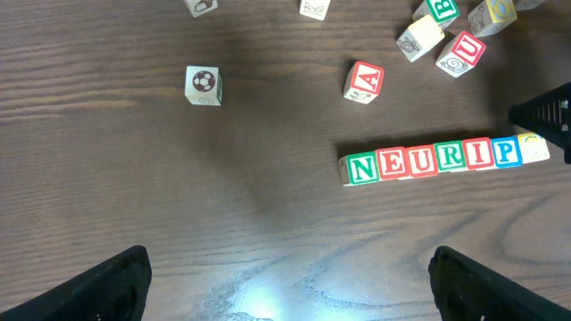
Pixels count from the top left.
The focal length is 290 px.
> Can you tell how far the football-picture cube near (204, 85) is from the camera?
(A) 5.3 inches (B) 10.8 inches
B
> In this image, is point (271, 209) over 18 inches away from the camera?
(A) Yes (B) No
B
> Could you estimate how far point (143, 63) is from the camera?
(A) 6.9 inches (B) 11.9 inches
B
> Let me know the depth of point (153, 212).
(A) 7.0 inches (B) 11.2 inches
B
